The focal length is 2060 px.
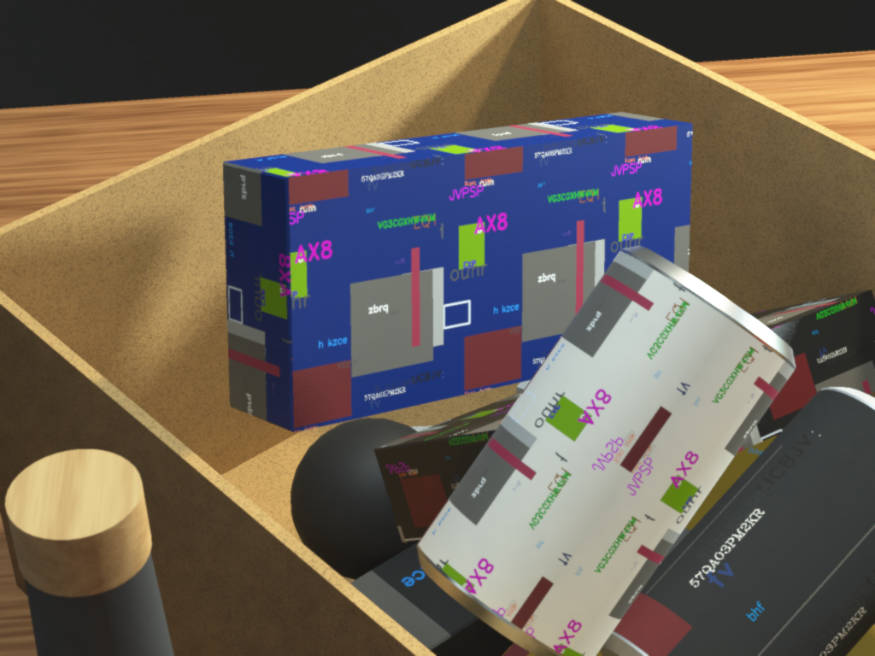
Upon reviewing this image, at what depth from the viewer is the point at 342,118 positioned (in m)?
0.861

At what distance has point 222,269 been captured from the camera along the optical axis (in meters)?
0.854

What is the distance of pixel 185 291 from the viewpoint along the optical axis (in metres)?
0.846

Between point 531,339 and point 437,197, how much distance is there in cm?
7.1

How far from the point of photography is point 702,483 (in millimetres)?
631

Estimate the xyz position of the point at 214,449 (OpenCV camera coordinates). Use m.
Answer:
(-0.098, 0.053, 0.900)

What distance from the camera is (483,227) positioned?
712mm

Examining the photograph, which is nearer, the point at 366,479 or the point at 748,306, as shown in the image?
the point at 366,479

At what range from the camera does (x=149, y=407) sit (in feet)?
2.831

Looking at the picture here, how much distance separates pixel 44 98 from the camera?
2.875 meters

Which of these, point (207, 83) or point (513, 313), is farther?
point (207, 83)

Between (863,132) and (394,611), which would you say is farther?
(863,132)

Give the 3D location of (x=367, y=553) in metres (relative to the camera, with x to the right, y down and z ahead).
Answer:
(-0.028, 0.089, 0.813)

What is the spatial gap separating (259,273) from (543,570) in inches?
5.57

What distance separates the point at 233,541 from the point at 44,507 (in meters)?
0.213

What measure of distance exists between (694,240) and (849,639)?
0.849ft

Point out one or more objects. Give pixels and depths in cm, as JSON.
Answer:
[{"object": "can", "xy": [604, 457], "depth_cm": 61.7}]

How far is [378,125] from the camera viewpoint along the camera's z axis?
877 millimetres
